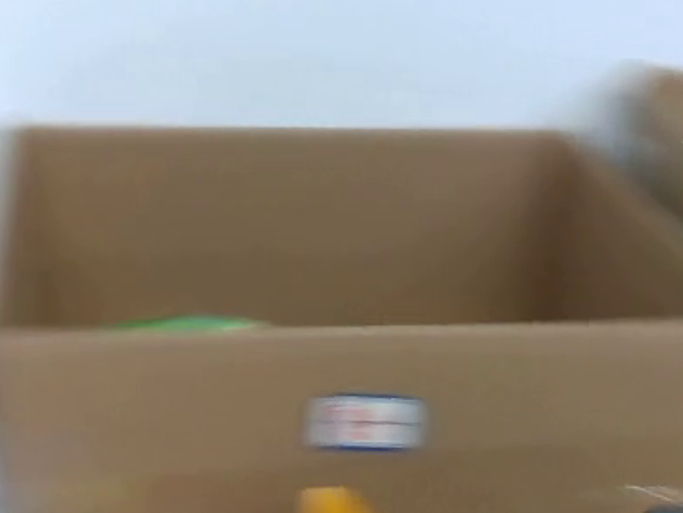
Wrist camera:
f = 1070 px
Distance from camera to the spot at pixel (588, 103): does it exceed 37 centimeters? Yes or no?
Yes.
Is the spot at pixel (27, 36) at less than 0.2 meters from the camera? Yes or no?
No.
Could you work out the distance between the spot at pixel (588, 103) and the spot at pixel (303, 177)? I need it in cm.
17.1 centimeters.
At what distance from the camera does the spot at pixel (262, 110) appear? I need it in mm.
593 millimeters.
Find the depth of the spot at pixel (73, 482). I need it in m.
0.399 meters.
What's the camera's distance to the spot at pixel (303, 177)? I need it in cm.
58.5 centimeters.
